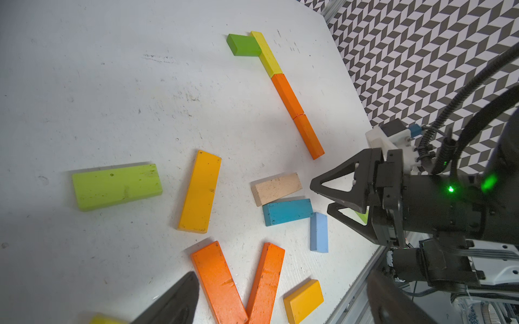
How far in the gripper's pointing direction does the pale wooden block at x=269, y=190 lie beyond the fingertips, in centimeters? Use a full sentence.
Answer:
The forward offset of the pale wooden block at x=269, y=190 from the gripper's fingertips along the gripper's pointing direction is 16.9 centimeters.
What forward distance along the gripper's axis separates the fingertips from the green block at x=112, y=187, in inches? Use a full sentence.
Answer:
The approach-axis offset between the TCP and the green block at x=112, y=187 is 3.1 inches.
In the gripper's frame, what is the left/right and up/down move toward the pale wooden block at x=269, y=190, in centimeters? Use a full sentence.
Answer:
In the end effector's frame, pointing the fingers straight at the pale wooden block at x=269, y=190 calls for a shift of 0.5 centimeters to the left and 6.0 centimeters down.
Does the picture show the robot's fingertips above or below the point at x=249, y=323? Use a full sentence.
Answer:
In the picture, the robot's fingertips are above the point at x=249, y=323.
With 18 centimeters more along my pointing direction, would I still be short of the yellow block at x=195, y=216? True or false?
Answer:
False.
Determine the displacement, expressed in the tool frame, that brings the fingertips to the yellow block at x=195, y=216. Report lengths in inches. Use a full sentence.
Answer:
The hand-frame displacement from the fingertips to the yellow block at x=195, y=216 is 3.4 inches to the left, 1.7 inches down and 3.7 inches forward.
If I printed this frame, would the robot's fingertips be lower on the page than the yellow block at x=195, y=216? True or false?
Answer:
True.
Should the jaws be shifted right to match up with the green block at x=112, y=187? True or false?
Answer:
False.
